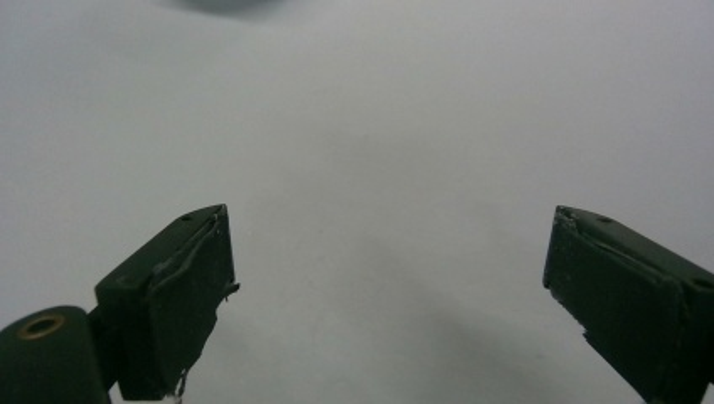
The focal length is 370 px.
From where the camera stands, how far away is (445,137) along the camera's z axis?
186 mm

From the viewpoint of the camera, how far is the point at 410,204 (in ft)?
0.538

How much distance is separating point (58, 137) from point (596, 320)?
0.250 meters

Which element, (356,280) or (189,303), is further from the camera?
(356,280)

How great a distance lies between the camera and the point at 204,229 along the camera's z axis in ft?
0.269

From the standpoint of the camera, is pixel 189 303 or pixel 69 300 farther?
pixel 69 300

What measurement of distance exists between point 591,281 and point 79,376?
9.1 cm

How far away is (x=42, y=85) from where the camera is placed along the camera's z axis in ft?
0.729

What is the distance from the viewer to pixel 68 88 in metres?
0.220

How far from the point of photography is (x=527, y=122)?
0.189m

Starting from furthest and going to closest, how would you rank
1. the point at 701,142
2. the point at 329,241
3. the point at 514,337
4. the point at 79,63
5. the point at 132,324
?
the point at 79,63
the point at 701,142
the point at 329,241
the point at 514,337
the point at 132,324

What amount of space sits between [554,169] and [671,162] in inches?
2.15

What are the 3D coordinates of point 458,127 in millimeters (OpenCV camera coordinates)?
(53, -39, 189)

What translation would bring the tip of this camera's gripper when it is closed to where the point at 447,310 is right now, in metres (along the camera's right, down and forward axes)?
(0.025, 0.034, 0.025)

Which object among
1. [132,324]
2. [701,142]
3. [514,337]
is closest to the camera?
[132,324]

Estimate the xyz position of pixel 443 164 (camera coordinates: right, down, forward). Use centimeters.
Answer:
(4.2, -1.8, 17.6)

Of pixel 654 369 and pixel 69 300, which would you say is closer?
pixel 654 369

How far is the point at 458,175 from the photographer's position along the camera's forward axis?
172mm

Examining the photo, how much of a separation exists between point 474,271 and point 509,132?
0.081 meters

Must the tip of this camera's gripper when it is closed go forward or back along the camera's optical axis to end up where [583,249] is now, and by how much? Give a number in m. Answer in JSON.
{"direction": "back", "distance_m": 0.034}

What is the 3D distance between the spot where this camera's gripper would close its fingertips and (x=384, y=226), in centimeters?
4.6

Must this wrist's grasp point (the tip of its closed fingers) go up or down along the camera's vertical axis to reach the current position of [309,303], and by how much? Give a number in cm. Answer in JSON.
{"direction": "down", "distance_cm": 3.3}

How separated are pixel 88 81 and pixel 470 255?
24.3 cm

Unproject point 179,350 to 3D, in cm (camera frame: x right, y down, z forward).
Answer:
(-3.4, 2.8, 6.9)

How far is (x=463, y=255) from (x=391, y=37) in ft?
0.515

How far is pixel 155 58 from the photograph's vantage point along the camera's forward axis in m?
0.234

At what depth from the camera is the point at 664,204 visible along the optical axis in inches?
6.23
